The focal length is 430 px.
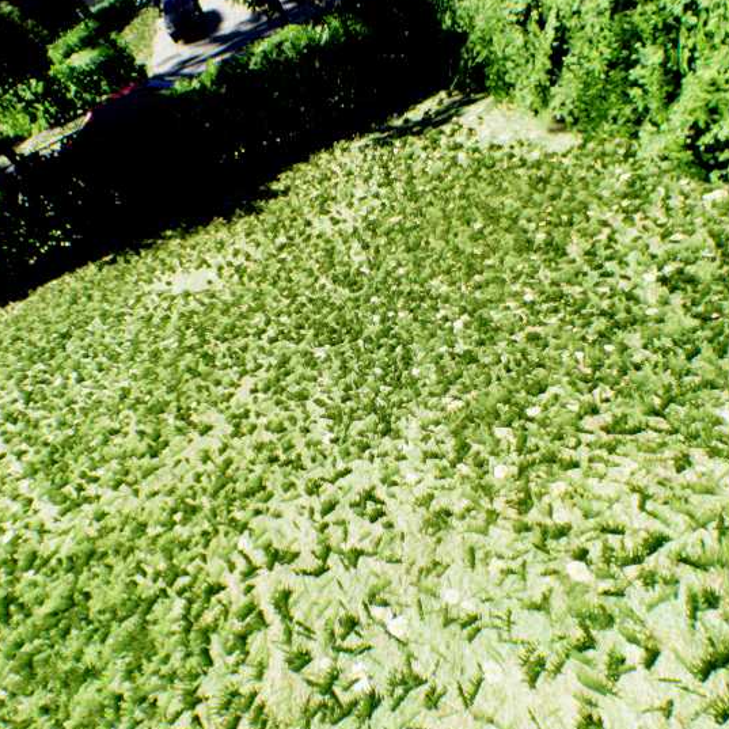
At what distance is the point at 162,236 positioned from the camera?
26.2ft

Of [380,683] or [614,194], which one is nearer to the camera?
[380,683]

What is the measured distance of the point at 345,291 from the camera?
415cm

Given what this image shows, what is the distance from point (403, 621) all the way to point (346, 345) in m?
2.14

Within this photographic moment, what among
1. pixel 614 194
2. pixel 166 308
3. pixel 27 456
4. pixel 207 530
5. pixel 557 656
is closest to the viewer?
pixel 557 656

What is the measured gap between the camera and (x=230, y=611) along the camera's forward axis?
2.00m

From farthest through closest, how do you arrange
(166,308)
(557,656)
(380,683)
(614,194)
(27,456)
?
(166,308) > (27,456) > (614,194) > (380,683) > (557,656)

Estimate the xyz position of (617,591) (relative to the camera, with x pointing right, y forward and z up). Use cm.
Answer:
(92, 160, -83)

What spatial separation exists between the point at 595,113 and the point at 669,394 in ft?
11.3

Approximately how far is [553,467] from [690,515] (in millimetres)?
586

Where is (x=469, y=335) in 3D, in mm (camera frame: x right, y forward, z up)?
(767, 3150, 213)

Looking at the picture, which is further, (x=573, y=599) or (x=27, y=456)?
(x=27, y=456)

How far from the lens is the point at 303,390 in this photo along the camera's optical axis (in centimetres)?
333

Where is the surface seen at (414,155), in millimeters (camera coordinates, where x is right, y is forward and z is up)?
(705, 5935, 2926)

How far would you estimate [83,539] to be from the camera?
3.04 metres

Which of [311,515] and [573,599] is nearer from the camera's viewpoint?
[573,599]

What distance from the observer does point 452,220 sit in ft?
14.3

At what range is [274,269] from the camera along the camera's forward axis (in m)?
5.10

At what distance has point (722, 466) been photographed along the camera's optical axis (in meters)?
1.85

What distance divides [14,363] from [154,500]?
447cm

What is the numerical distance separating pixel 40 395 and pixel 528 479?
5.27 m

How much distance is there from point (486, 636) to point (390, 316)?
239 cm

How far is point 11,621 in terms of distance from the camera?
268cm
